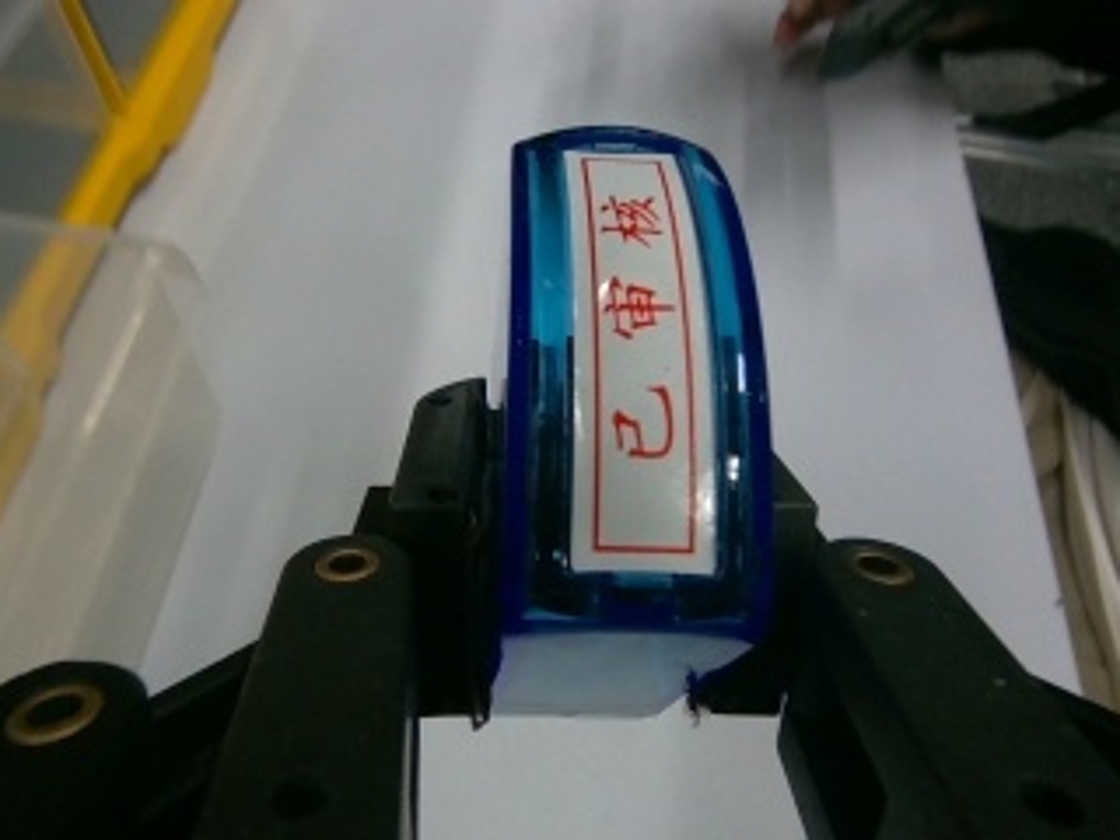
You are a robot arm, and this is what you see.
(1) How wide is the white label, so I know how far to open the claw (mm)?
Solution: 13
